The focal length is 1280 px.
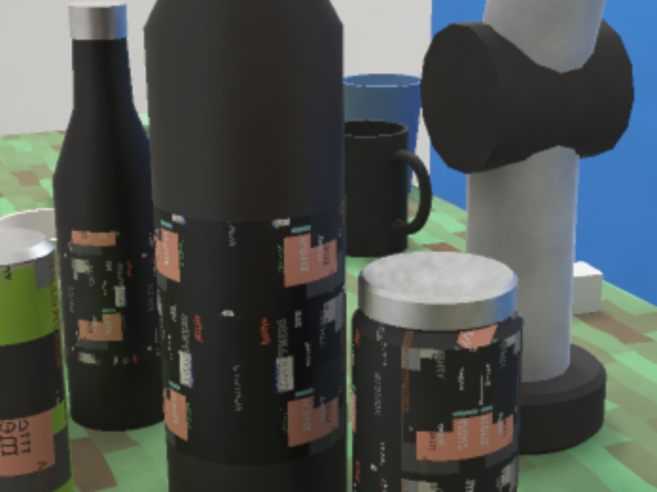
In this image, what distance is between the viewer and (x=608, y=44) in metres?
0.65

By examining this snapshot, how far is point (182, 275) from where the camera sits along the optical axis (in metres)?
0.57

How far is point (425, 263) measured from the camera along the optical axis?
0.54m

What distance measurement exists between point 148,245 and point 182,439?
13.9cm

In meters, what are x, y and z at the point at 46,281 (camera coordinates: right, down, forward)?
(-0.130, 0.016, 0.598)

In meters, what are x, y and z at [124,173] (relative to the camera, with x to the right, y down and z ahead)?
(-0.107, -0.038, 0.681)

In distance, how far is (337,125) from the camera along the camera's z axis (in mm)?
568

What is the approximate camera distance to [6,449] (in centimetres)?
60.4

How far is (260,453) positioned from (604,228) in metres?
0.85

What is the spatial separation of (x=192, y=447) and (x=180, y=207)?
0.11 meters

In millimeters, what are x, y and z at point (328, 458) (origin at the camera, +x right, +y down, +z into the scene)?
(0, 100, 602)

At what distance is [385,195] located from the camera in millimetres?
1014

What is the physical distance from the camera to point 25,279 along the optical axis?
0.59 metres

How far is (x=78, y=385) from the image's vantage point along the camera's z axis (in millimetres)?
717

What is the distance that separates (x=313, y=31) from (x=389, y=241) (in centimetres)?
49.5

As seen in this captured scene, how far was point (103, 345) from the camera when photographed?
0.70 meters
